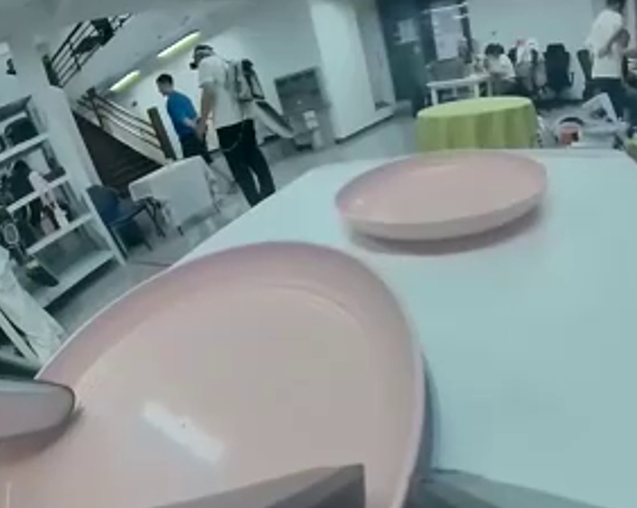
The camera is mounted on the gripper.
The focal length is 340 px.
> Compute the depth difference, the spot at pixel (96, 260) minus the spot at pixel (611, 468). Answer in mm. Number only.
3257
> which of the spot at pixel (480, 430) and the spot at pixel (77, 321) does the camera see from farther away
spot at pixel (77, 321)
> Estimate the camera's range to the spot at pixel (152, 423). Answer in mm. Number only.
165
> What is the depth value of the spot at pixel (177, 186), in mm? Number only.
3525
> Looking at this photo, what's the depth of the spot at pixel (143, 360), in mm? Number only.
193
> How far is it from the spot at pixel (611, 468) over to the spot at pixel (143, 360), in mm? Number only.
255
